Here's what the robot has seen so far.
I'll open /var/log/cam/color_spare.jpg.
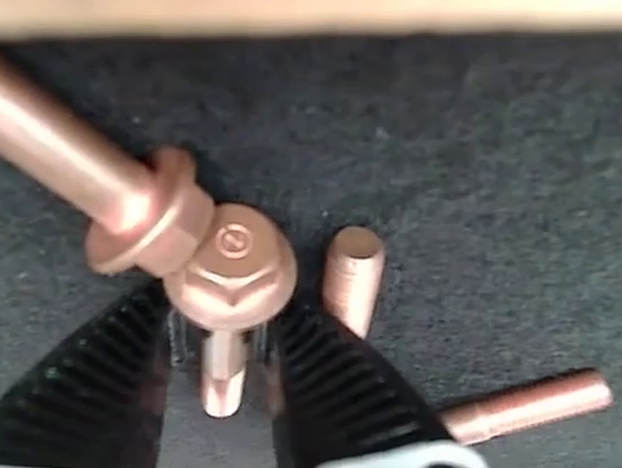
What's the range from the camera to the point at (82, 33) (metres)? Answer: 0.077
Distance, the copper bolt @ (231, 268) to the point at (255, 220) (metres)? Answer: 0.009
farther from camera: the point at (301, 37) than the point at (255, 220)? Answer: no
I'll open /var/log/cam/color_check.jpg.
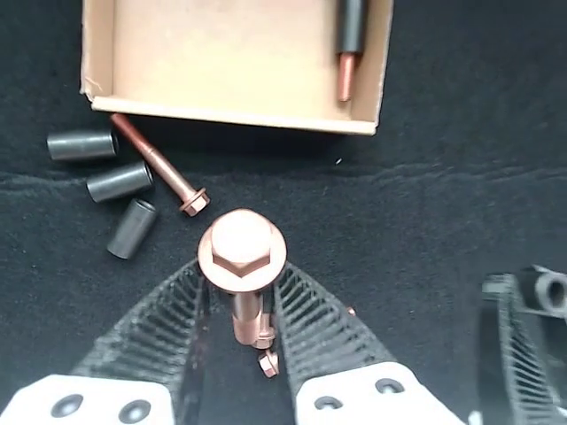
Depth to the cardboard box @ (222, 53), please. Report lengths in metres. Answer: 0.230
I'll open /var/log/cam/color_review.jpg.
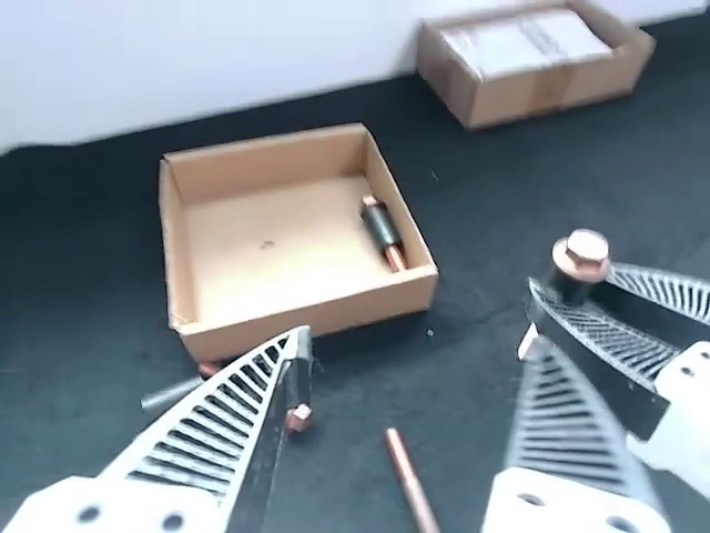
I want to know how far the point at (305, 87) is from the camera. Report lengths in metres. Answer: 0.489
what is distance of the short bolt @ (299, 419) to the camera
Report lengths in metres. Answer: 0.276
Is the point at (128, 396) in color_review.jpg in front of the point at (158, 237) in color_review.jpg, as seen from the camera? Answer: yes
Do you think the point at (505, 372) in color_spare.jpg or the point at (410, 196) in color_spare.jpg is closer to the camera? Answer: point at (410, 196) in color_spare.jpg
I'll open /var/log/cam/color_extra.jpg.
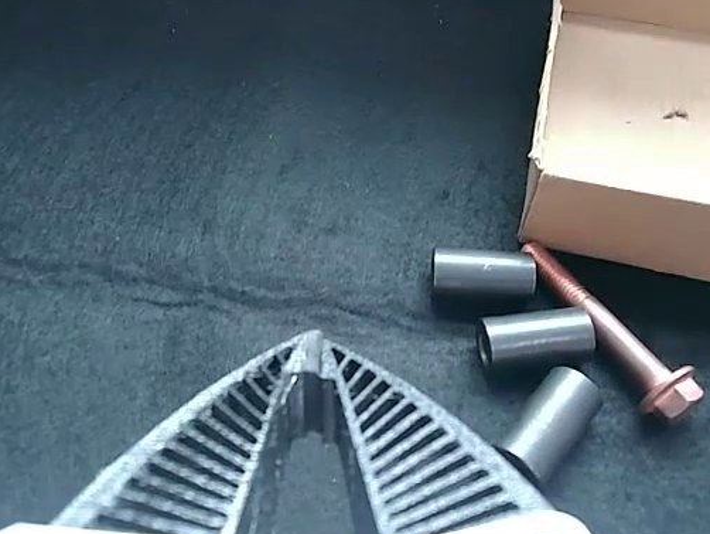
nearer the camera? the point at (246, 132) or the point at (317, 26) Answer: point at (246, 132)
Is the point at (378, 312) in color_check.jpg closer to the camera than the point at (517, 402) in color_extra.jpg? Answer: no
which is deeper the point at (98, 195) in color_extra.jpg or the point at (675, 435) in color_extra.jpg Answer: point at (98, 195) in color_extra.jpg
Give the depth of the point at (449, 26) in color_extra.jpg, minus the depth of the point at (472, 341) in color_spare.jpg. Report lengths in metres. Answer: 0.153
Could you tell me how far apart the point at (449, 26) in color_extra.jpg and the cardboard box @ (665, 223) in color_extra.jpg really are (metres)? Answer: 0.146
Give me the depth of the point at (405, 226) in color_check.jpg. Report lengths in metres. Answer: 0.264
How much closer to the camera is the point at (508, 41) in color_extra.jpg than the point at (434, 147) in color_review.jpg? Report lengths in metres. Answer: 0.143
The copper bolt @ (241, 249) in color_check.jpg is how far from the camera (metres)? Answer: 0.099
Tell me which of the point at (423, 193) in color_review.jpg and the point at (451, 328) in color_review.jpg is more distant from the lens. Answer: point at (423, 193) in color_review.jpg
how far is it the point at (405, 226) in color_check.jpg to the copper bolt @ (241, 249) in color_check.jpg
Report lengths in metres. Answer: 0.189
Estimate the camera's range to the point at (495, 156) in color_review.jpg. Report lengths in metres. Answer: 0.427
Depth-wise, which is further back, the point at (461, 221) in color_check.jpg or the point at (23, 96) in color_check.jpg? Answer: point at (461, 221) in color_check.jpg
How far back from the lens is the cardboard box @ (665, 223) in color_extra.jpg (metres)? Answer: 0.203
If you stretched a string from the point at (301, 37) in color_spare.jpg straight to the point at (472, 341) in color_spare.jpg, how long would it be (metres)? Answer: 0.088
